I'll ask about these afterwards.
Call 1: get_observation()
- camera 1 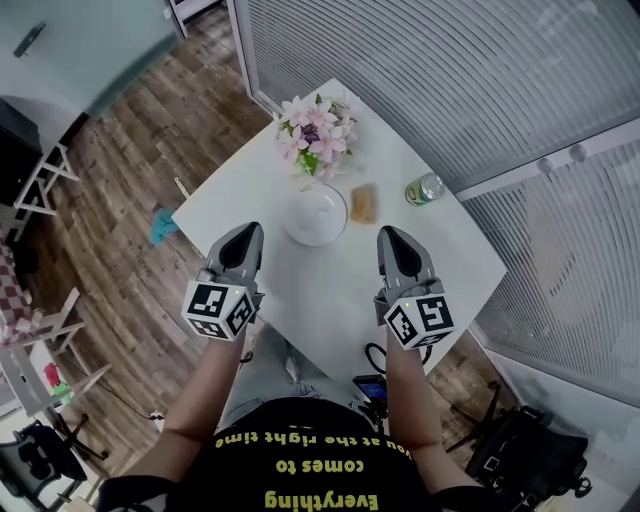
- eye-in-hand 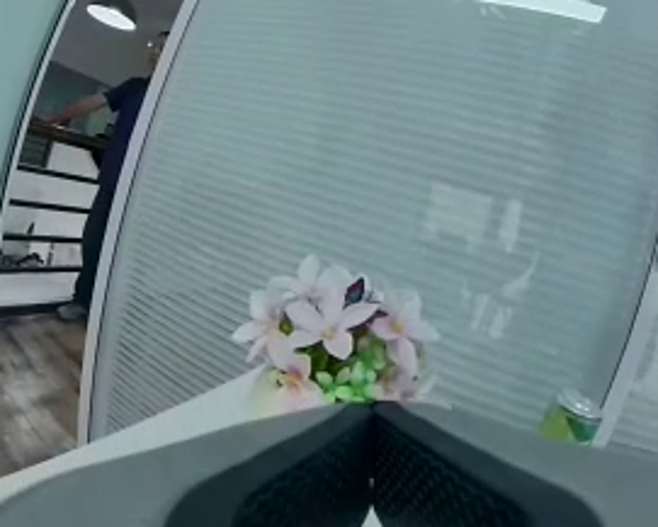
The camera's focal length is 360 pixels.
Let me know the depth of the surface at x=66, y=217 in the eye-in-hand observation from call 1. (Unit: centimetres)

roughly 210.0 cm

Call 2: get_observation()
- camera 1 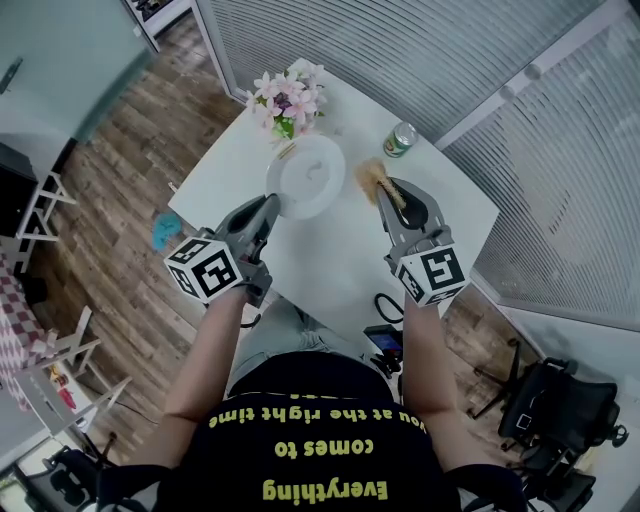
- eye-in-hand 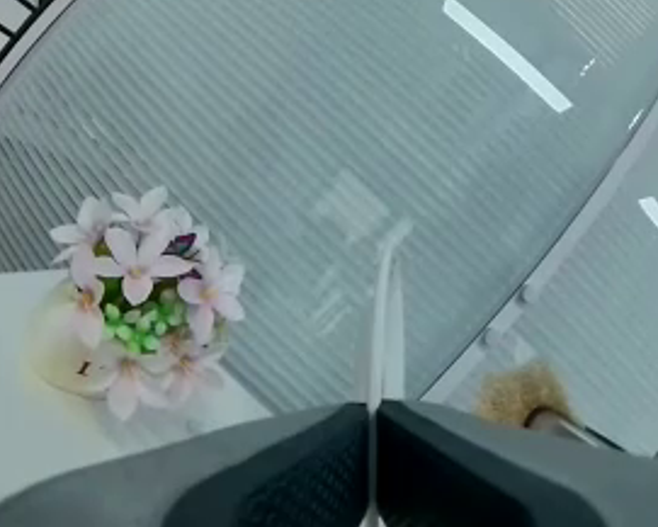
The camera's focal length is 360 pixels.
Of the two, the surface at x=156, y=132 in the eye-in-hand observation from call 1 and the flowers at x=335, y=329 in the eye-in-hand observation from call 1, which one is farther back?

the surface at x=156, y=132 in the eye-in-hand observation from call 1

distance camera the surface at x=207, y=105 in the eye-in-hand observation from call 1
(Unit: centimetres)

roughly 78.2 cm

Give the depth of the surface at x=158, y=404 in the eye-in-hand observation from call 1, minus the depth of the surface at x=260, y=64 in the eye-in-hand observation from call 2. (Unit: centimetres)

23.8 cm

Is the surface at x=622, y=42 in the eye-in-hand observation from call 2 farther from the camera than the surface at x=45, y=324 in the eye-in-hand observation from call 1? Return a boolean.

false

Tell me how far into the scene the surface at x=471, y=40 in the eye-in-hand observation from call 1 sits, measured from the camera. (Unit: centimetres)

roughly 55.7 cm

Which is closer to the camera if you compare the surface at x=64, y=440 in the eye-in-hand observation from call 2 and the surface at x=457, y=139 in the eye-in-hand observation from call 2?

the surface at x=64, y=440 in the eye-in-hand observation from call 2

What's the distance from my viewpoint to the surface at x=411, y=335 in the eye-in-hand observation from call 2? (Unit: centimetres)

roughly 60.7 cm

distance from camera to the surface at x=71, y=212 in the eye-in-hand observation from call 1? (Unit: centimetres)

roughly 191.5 cm

